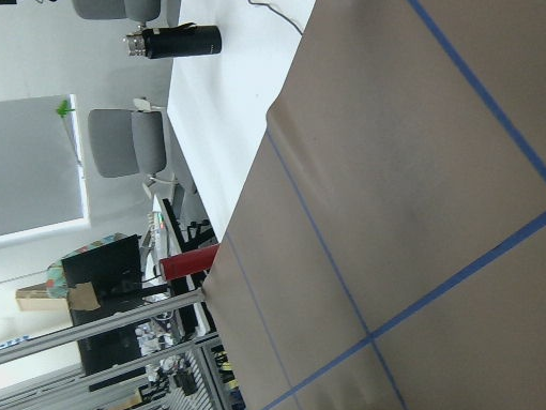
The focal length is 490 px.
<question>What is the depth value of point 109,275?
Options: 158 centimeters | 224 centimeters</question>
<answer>224 centimeters</answer>
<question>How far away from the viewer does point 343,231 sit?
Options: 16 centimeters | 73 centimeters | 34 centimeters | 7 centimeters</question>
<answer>73 centimeters</answer>
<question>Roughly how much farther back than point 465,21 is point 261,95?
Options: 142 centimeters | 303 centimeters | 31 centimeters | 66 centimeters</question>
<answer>66 centimeters</answer>
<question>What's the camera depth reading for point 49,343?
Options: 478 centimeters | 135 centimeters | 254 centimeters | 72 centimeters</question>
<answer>135 centimeters</answer>
